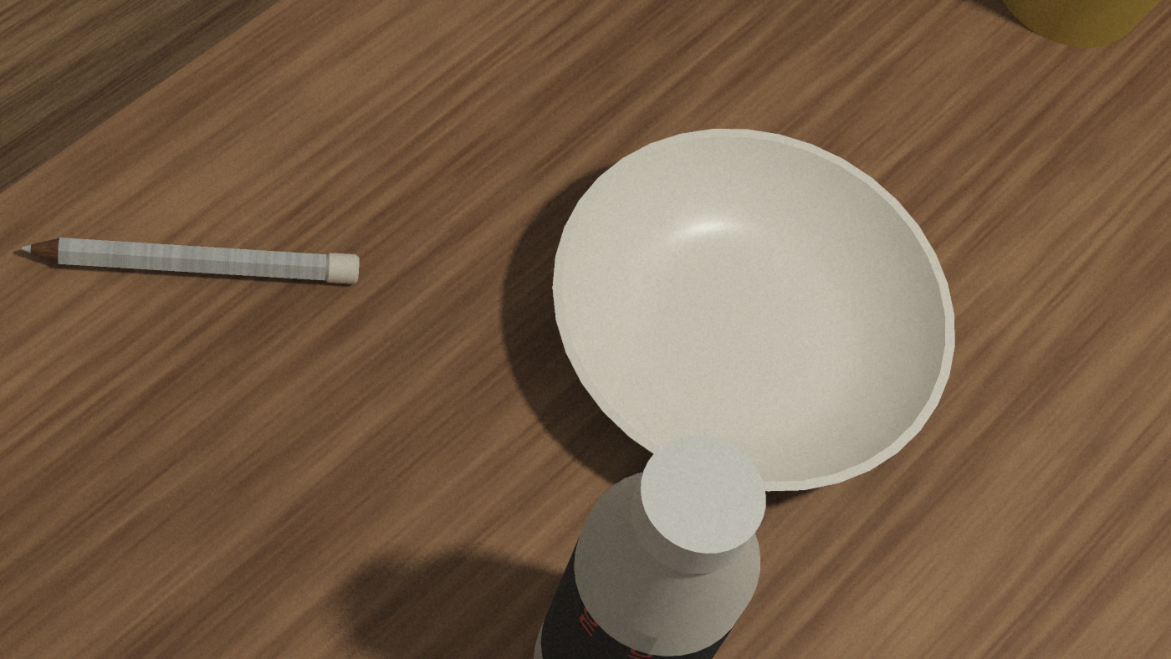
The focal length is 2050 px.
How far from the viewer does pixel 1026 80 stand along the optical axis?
710 millimetres

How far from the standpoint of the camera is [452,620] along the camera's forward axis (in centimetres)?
58.4

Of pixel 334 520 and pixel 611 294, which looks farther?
pixel 611 294

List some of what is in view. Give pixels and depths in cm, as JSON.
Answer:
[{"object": "bowl", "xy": [754, 304], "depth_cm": 64.5}]

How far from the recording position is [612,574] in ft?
1.631

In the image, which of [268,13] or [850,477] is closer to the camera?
[850,477]

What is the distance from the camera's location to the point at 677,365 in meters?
0.630

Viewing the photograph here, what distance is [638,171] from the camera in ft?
2.097

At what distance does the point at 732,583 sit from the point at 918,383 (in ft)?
0.493

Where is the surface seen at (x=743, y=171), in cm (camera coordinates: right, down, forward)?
(5.0, -5.0, 65.3)

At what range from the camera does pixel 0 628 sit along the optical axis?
1.843ft

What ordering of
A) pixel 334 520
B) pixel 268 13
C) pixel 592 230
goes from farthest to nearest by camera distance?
1. pixel 268 13
2. pixel 592 230
3. pixel 334 520

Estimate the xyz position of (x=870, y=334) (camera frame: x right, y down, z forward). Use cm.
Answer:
(9.0, 0.1, 64.3)

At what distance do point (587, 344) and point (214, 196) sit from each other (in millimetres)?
126

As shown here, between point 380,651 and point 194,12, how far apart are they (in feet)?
4.088

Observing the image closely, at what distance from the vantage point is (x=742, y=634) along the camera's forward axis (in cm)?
59.7

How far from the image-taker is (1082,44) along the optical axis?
28.33 inches

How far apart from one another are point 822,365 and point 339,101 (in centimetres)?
17.7
